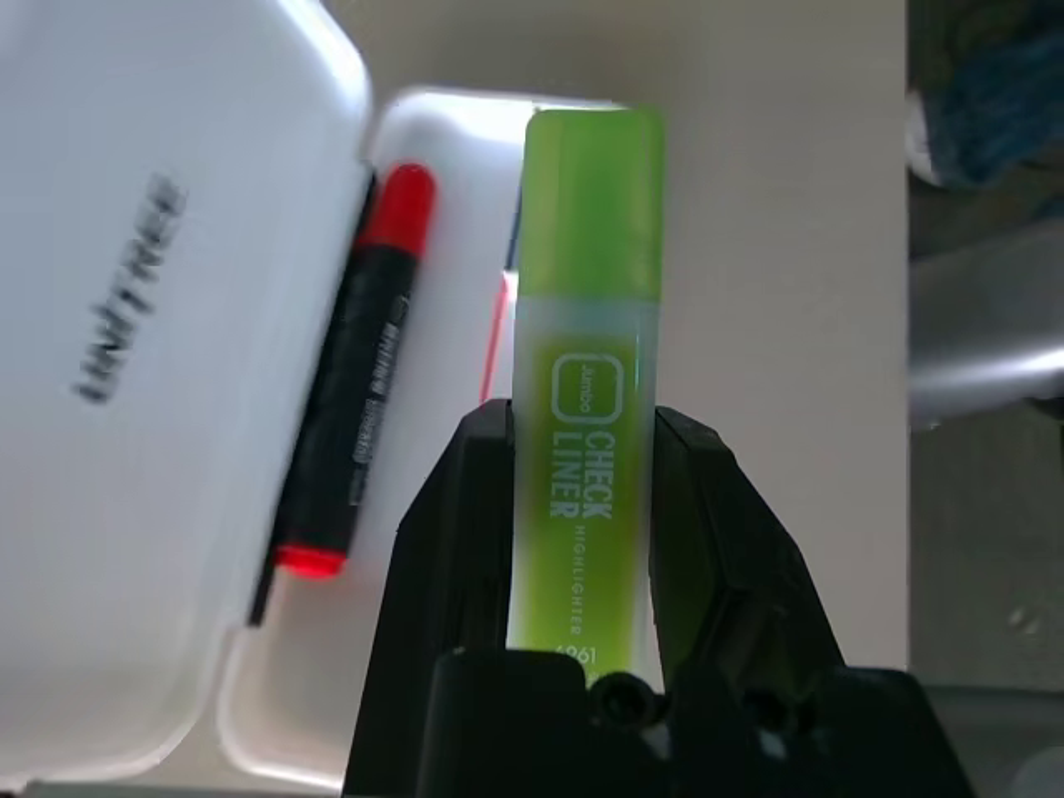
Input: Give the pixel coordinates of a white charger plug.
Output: I can't find the white charger plug in this picture.
Input: is there a marker here
Yes or no?
Output: Yes.
